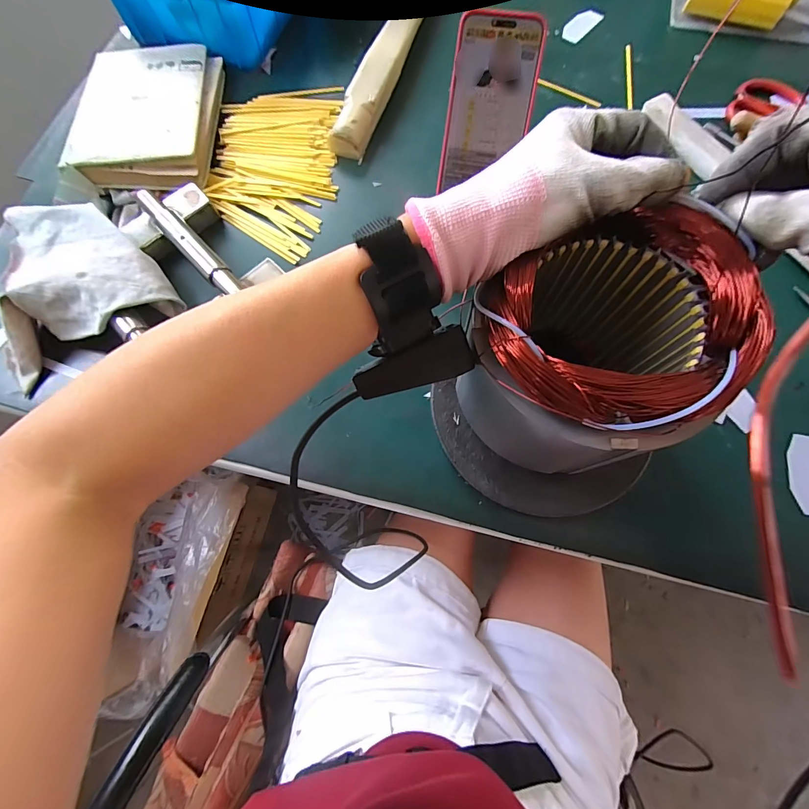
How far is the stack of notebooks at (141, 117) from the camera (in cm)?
45.9
